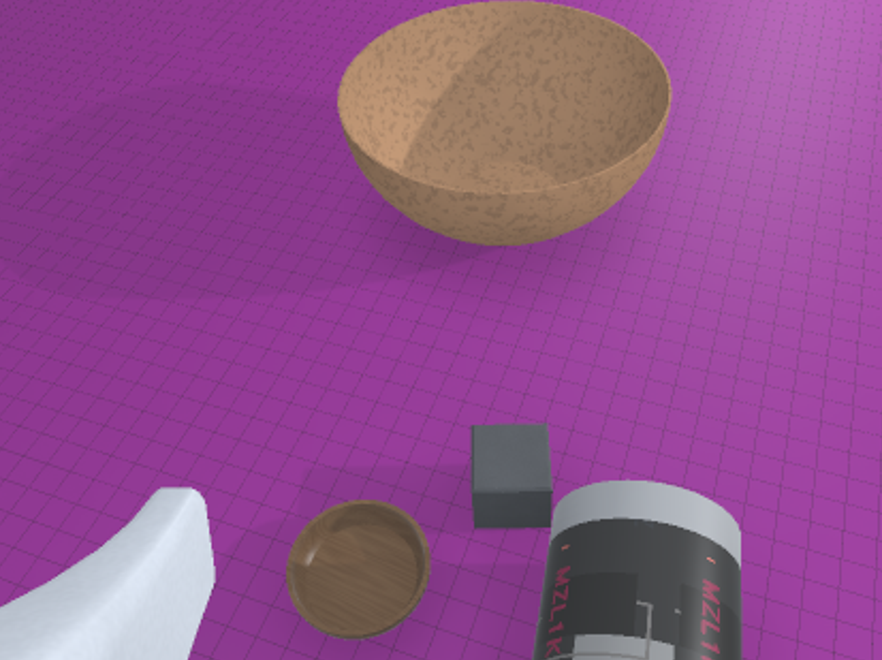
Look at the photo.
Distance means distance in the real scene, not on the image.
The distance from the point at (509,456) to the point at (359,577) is 7.8 cm.
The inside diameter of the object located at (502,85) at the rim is 16.7 cm.
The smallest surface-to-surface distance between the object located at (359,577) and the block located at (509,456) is 2.1 cm.
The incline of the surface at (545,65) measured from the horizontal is 62°.
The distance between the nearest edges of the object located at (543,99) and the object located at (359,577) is 13.4 cm.
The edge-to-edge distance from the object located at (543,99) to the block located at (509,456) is 9.7 cm.
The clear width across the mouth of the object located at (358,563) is 5.3 cm.
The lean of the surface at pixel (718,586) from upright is 47°.
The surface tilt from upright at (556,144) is 51°.
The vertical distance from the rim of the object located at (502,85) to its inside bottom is 7.7 cm.
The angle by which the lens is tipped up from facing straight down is 41°.
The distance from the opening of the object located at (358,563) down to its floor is 1.0 cm.
